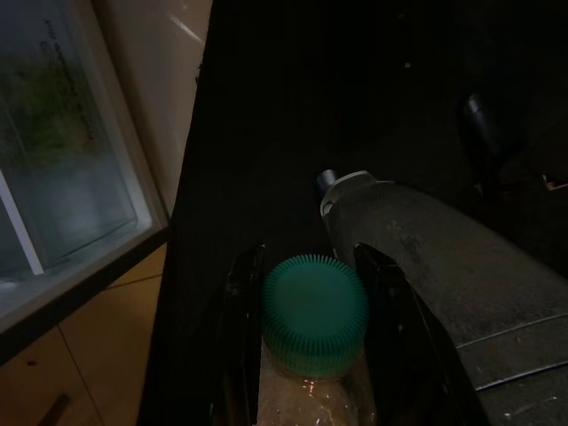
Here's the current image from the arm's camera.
From the lens, the spot at (409, 154) is about 60.1 cm away.
The ribbed green cap at (312, 311) is at a depth of 9.1 cm.
The depth of the spot at (217, 228) is 67.1 cm.
The depth of the spot at (282, 324) is 8.9 cm.
